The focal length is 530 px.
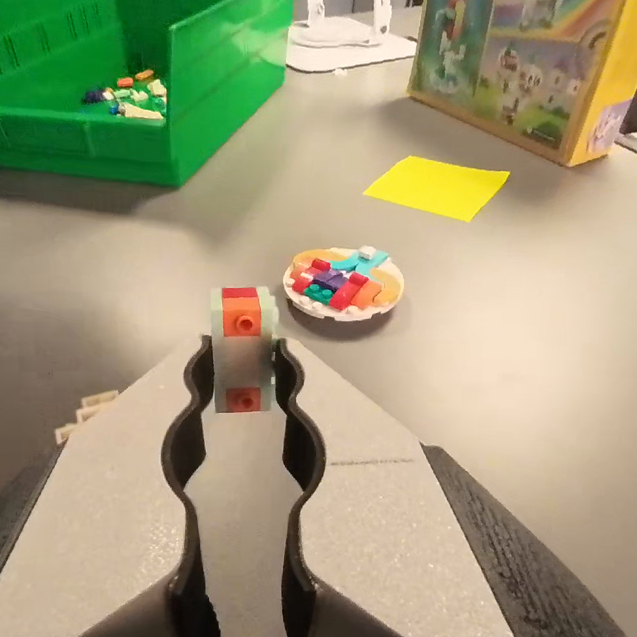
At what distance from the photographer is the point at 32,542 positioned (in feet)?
0.22

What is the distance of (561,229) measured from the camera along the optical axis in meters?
0.36

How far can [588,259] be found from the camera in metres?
0.34

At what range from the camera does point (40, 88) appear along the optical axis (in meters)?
0.49

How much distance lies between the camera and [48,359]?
0.25 meters

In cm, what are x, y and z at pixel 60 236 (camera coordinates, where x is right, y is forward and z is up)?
(-17.5, 34.2, 5.3)

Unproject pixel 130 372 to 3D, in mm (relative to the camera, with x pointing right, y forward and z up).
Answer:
(-92, 244, -27)

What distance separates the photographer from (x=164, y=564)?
6.7cm

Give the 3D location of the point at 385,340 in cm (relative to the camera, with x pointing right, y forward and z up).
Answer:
(3.1, 27.1, -1.3)

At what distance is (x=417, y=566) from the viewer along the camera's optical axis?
7.1 centimetres

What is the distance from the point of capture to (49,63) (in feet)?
1.65

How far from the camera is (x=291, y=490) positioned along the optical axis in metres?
0.20
